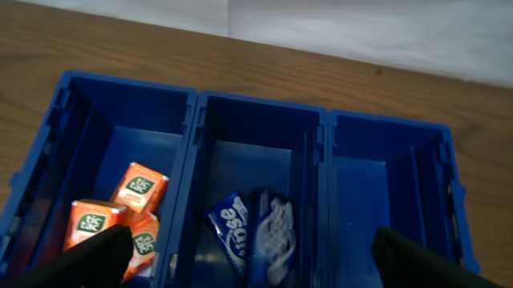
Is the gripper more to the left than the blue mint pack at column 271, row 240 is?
yep

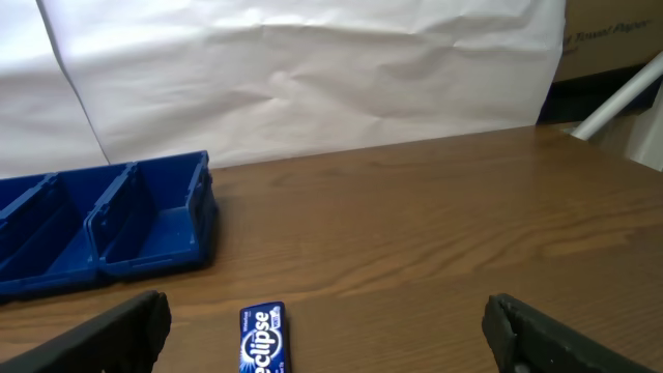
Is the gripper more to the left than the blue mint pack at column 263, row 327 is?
nope

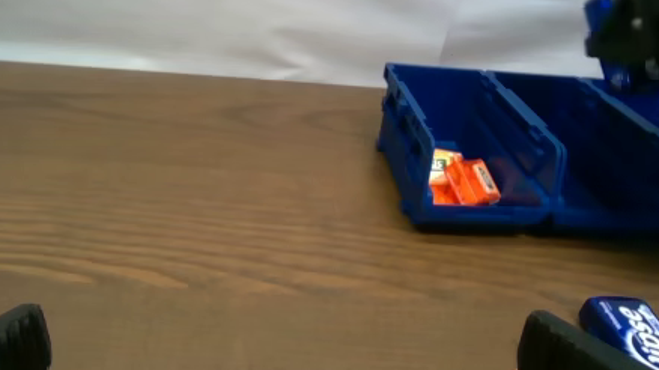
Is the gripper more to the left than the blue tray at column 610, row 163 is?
yep

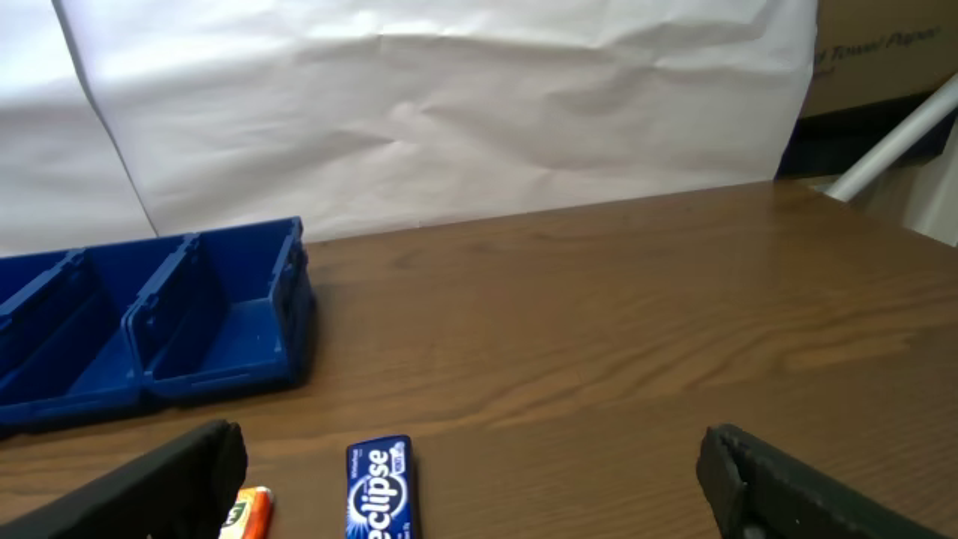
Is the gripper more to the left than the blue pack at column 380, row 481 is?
nope

